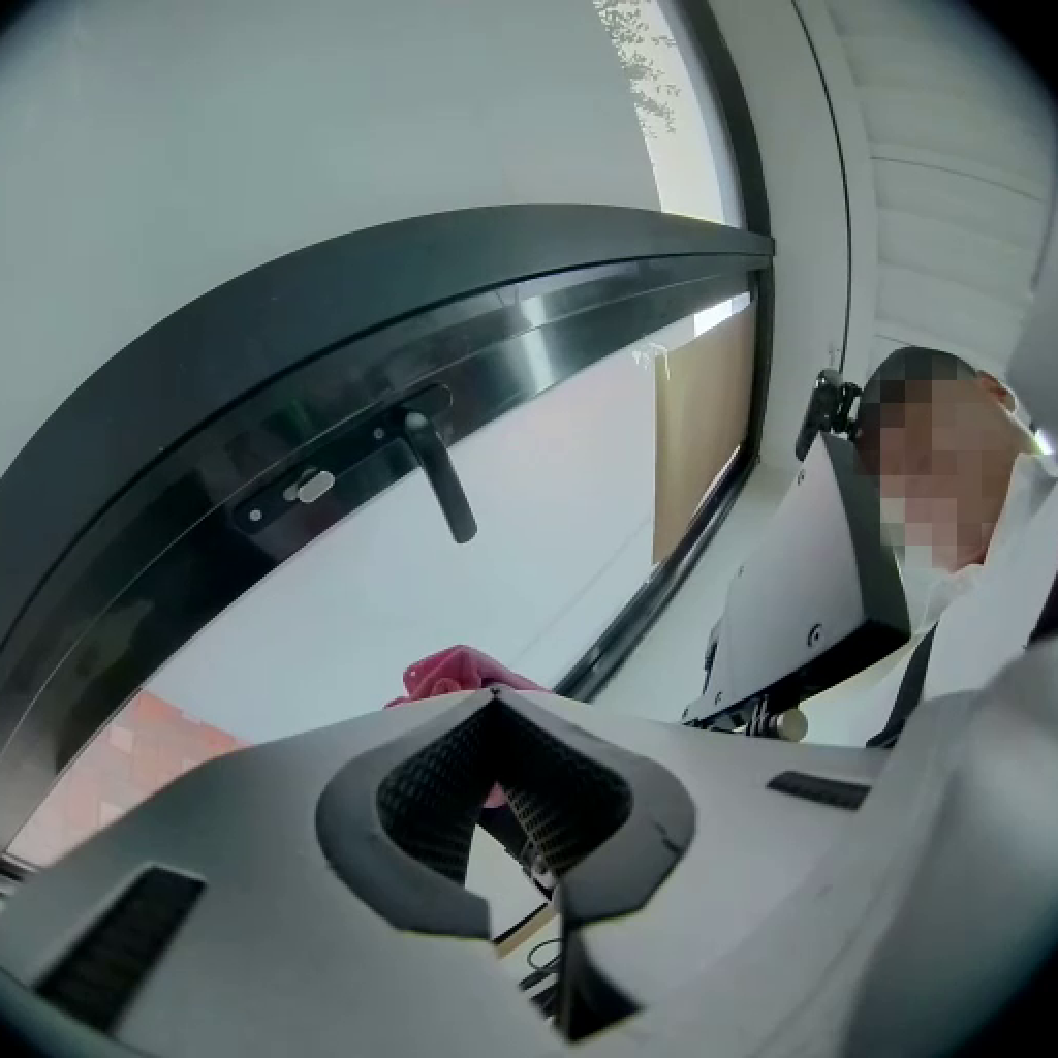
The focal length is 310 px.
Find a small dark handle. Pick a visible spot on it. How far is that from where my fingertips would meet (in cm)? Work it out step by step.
Where the fingertips would meet: at (522, 667), depth ≈ 11.0 cm
Small dark handle: at (422, 434), depth ≈ 21.0 cm
Forward = object depth - fingertip depth = 21.0 - 11.0 = 10.0 cm
Right of the fingertips ≈ -6.2 cm
Down from the fingertips ≈ -11.5 cm
Total distance = sqrt(forward^2 + right^2 + down^2) = sqrt(10.0^2 + (-6.2)^2 + (-11.5)^2) = 16.5 cm
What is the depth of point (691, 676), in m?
0.716
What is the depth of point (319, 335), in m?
0.162
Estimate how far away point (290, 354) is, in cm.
15.5
